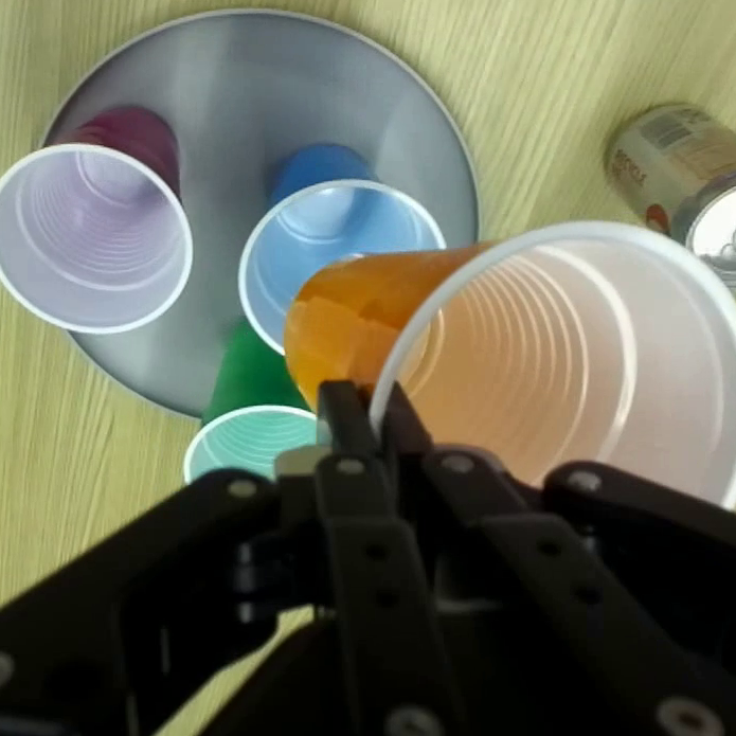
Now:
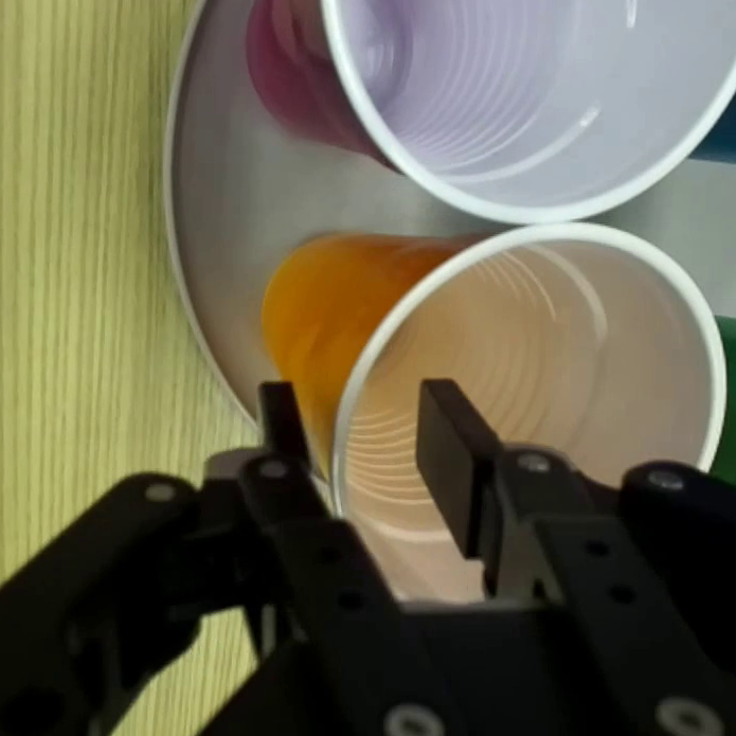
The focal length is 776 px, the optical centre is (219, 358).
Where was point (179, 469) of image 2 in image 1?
[34, 334]
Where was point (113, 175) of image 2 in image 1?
hidden
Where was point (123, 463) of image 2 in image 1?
[5, 324]
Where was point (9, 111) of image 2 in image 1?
out of view
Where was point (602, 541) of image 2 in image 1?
on the gripper
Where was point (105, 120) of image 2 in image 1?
out of view
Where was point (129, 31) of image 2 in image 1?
[13, 110]
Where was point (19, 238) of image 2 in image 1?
out of view
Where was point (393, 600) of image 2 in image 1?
on the gripper
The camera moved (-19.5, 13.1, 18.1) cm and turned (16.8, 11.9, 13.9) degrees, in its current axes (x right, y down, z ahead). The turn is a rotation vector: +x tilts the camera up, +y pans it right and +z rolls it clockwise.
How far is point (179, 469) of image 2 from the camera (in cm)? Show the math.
Same point in image 1: (34, 334)
Lens distortion: small
Without the rotation = (34, 334) rotated by (-16.8, -11.9, -13.9) degrees = (-131, 646)
Shift in x = -131 - 179 = -310 px
Pixels from centre = -131 - 219 = -350 px
Depth = (focal length * move right - pixels from centre * move ahead) / shift = (776 * (-19.5) - (-350) * 18.1) / (-310) = (-15132 - (-6335)) / (-310) = -8797 / (-310) = 28.4 cm
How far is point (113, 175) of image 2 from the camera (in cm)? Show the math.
Same point in image 1: hidden, so can't triangulate
Depth: about 25.1 cm
